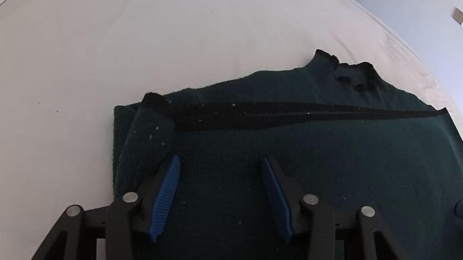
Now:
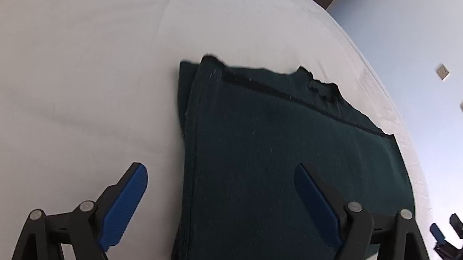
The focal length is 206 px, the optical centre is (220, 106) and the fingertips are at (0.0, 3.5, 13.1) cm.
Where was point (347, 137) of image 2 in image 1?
[405, 140]
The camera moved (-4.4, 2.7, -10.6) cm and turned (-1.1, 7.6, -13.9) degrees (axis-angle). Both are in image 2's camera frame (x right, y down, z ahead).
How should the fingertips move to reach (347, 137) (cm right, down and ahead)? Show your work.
In image 1: (405, 140)
Lens distortion: too large to triangulate
Depth: about 27.4 cm
Right of the camera: about 19.9 cm
Down from the camera: about 4.7 cm
Offset = (right, down, depth) - fingertips = (19.9, 4.7, 27.4) - (0.0, 3.5, 13.1) = (19.9, 1.2, 14.3) cm
Between the fingers? no
